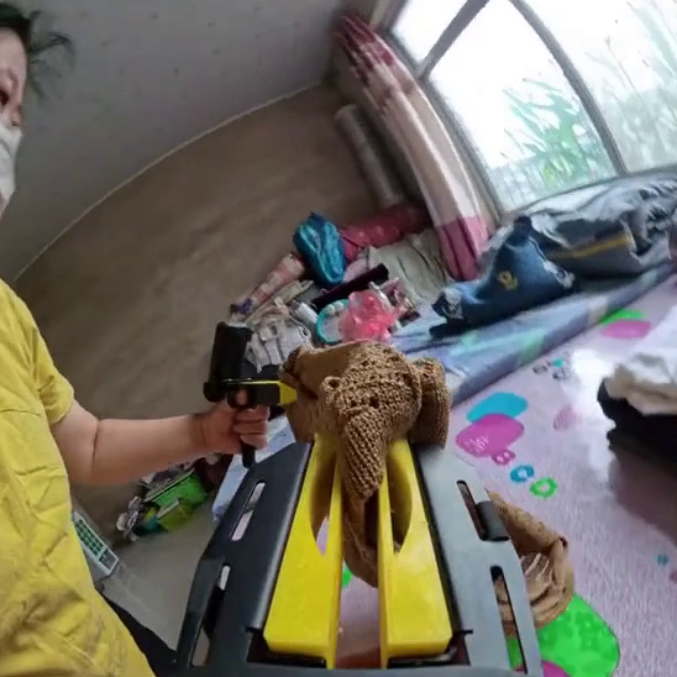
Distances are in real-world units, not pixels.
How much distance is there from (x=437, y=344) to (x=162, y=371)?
278.6 cm

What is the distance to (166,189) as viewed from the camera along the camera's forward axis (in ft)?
10.319

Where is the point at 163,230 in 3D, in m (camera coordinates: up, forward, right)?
(1.128, 3.180, -1.681)

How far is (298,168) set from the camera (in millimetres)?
3344

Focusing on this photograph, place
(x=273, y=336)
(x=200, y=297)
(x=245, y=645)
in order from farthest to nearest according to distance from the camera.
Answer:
(x=200, y=297)
(x=273, y=336)
(x=245, y=645)

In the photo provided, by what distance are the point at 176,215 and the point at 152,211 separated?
0.250m

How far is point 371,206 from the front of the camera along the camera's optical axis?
3.475 metres

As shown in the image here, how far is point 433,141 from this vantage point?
2510mm

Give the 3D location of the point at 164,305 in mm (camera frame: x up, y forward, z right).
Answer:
(384, 3209, -1675)

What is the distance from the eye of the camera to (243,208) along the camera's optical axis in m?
3.296

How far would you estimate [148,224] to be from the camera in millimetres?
3145

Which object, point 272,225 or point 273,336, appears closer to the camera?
point 273,336

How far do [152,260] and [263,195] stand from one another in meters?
1.226

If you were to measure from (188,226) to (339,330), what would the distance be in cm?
204.6

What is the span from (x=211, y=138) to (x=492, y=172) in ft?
8.447

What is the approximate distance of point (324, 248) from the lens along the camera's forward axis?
2970mm

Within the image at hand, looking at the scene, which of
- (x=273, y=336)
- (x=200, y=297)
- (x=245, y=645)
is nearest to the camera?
(x=245, y=645)

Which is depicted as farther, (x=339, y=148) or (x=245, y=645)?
(x=339, y=148)

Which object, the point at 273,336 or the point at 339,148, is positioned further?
the point at 339,148

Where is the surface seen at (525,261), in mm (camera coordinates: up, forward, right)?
(316, 1189, 678)

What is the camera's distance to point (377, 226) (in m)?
3.138

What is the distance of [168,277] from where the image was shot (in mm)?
3213

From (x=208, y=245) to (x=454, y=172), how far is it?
2.261 metres
